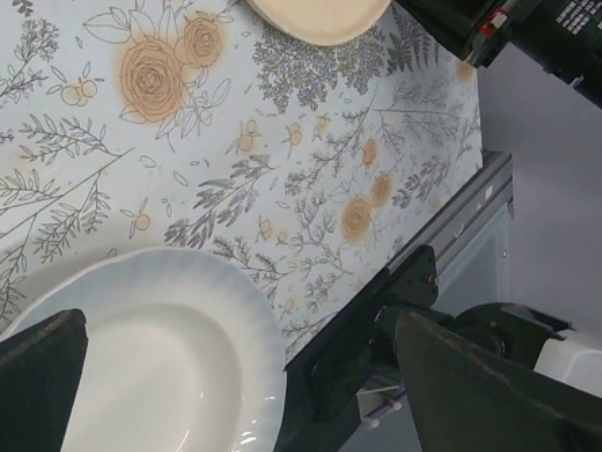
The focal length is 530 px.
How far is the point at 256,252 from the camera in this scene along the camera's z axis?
14.32 inches

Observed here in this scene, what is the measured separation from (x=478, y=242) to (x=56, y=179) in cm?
51.4

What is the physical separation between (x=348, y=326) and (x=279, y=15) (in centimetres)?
25.4

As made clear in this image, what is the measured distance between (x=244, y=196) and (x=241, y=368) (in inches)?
4.34

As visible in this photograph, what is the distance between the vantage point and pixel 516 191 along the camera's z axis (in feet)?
2.242

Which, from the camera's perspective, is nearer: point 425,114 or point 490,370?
point 490,370

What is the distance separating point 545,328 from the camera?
39.2cm

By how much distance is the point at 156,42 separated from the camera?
0.923 feet

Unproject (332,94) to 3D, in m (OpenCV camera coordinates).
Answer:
(0.022, -0.096, 0.399)

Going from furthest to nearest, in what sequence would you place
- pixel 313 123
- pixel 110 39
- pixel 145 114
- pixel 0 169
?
pixel 313 123 > pixel 145 114 > pixel 110 39 > pixel 0 169

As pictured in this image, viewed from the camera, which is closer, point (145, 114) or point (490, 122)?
point (145, 114)

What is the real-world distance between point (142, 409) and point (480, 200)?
1.518 ft

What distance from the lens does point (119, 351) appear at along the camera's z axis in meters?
0.281

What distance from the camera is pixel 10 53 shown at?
0.741 feet

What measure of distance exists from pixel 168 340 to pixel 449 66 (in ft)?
1.236

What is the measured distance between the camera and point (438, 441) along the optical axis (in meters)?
0.121

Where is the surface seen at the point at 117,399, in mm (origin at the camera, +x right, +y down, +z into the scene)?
(-103, 98, 284)

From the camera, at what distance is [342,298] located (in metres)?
0.452

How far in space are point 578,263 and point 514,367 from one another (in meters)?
0.646

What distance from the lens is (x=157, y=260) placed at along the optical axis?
9.98 inches

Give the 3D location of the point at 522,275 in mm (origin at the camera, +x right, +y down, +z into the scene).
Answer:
(294, 67, 736)

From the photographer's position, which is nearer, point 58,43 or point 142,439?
point 58,43

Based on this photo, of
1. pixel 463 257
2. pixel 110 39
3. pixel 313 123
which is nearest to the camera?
pixel 110 39
